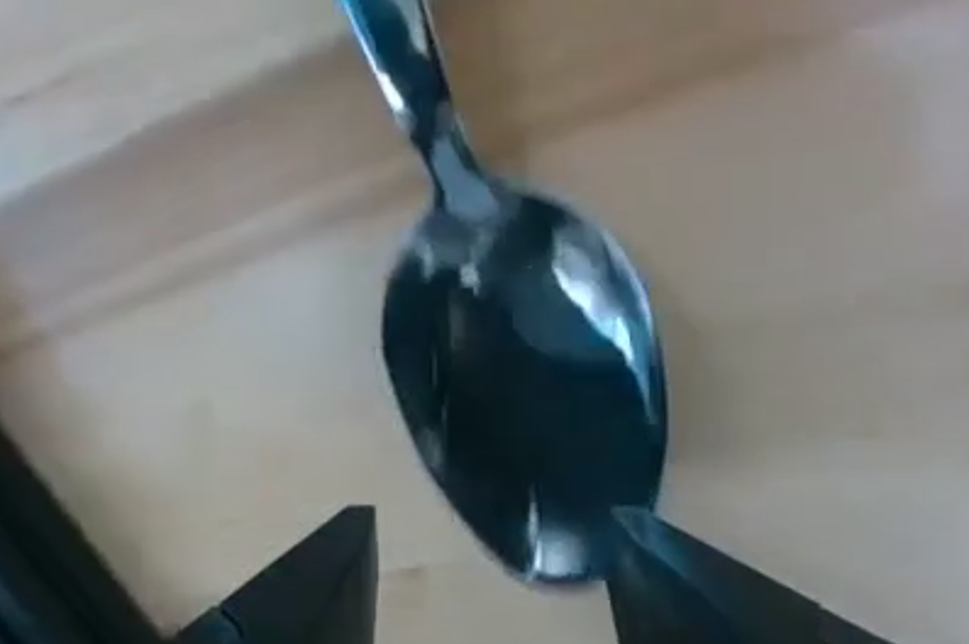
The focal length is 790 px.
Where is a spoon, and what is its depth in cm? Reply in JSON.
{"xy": [521, 342], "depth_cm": 10.3}
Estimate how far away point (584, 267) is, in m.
0.099
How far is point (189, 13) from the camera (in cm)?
10.6
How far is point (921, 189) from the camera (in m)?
0.095
